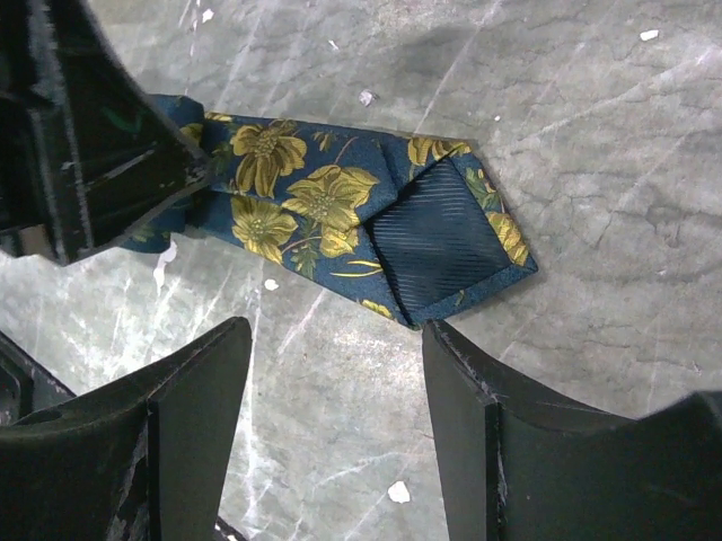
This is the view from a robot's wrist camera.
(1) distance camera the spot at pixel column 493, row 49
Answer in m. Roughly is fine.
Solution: About 0.17 meters.
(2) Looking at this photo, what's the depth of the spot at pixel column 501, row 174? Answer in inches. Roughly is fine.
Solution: Roughly 7 inches.
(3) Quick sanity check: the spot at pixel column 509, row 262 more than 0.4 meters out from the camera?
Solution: no
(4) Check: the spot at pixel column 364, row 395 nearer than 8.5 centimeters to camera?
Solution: no
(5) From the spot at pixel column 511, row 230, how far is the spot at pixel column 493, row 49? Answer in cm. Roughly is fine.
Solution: Straight line: 6 centimeters.
